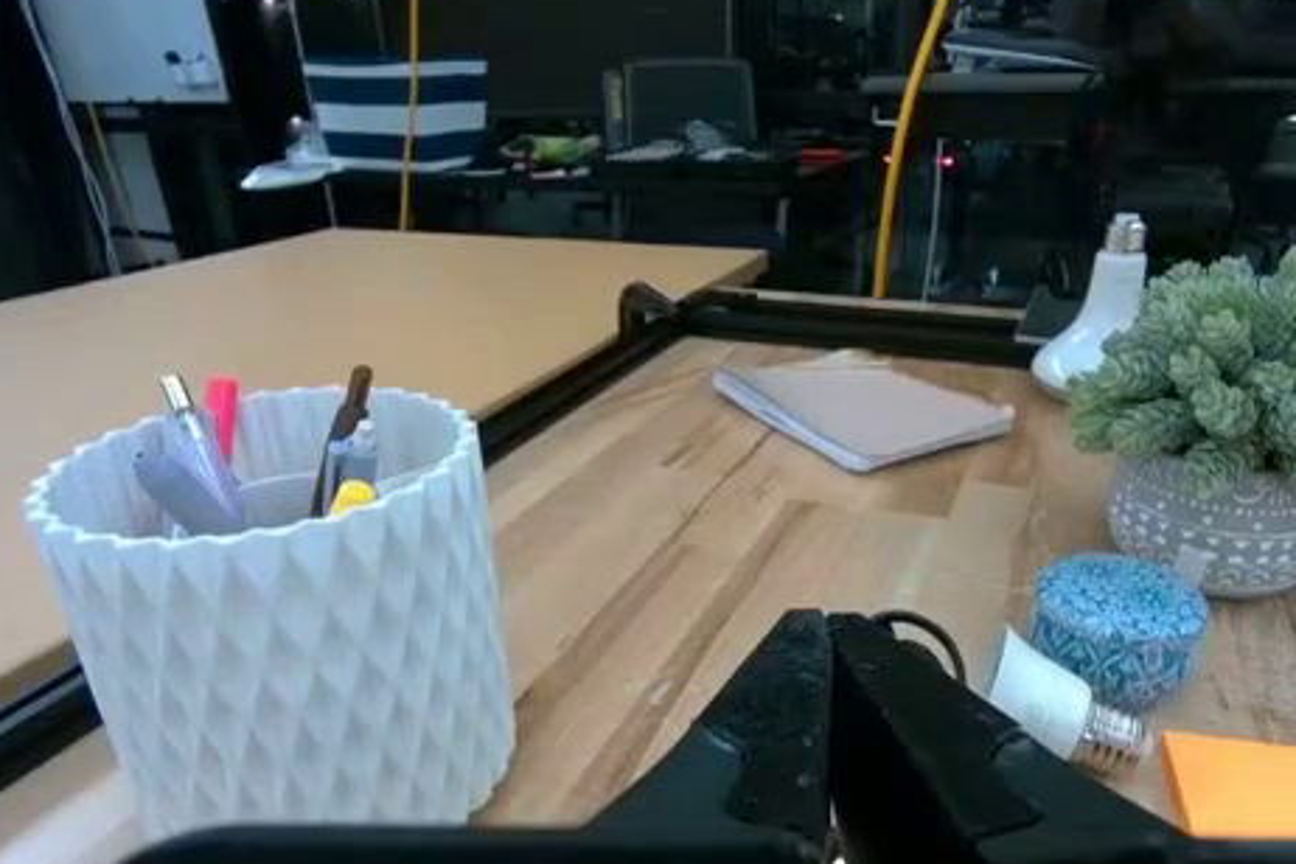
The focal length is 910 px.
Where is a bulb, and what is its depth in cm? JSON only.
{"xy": [1089, 730], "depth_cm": 31.3}
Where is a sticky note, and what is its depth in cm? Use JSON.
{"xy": [1258, 792], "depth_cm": 29.5}
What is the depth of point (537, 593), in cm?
42.6
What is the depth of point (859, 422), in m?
0.600
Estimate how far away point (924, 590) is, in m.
0.422
